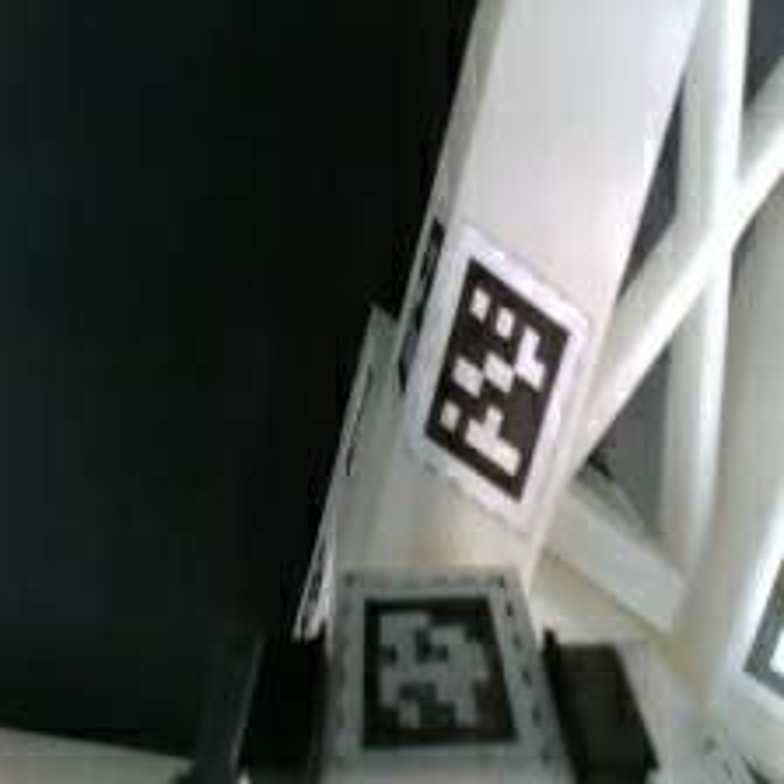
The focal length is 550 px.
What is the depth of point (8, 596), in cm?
20.9
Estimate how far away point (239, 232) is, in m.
0.190
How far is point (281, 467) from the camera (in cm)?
20.4
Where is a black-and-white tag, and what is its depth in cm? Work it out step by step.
Location: (495, 376)
Edge pixels: (425, 358), (566, 398)
Size in pixels = sqrt((566 - 425)^2 + (398 - 358)^2) = 147 px
Physical size: about 2.5 cm
Distance = focal length * physical size / size in pixels = 550 * 2.5 / 147 = 9.4 cm
